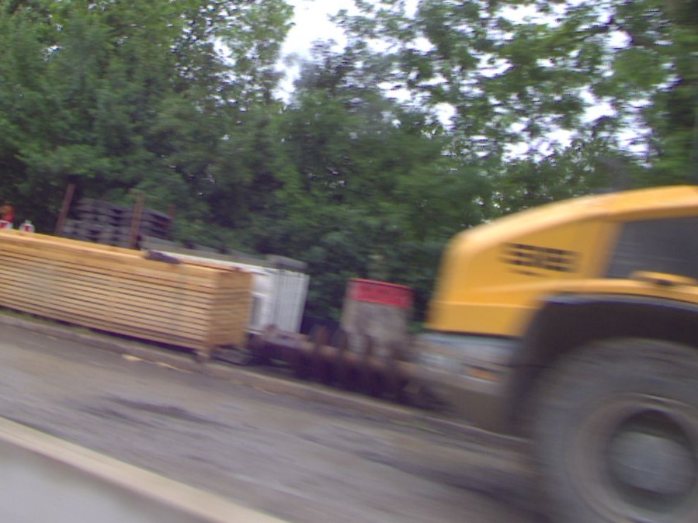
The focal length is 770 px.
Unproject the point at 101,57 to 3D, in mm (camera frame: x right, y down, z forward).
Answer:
(-4594, -3654, 13534)

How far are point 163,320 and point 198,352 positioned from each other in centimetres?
65

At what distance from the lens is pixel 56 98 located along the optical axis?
12.5m

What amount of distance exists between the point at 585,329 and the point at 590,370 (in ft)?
2.20

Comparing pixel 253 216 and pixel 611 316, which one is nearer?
pixel 611 316

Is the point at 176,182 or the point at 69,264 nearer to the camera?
the point at 69,264

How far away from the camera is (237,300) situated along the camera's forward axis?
9.89 m

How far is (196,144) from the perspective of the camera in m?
13.6

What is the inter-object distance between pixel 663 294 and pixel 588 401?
0.87 metres

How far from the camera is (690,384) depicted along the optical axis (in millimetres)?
4499

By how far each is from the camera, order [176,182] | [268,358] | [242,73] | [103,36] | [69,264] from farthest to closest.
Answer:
[242,73] > [103,36] > [176,182] > [69,264] > [268,358]

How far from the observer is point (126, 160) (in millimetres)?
13146

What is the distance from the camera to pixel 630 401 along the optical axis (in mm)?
4617

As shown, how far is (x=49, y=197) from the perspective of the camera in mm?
13092

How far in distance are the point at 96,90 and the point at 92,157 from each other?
4.14 feet

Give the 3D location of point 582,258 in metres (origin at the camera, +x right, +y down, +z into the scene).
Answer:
(1.44, -0.03, 5.20)

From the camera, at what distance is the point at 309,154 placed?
1549 cm

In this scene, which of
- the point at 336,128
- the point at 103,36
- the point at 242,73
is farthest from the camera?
the point at 242,73

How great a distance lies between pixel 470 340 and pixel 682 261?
141 cm

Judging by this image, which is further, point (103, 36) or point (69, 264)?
point (103, 36)

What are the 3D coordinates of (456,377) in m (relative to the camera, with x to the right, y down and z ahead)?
(0.65, 0.70, 5.11)

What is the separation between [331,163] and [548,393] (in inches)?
407

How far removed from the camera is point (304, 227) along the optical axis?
1298 centimetres
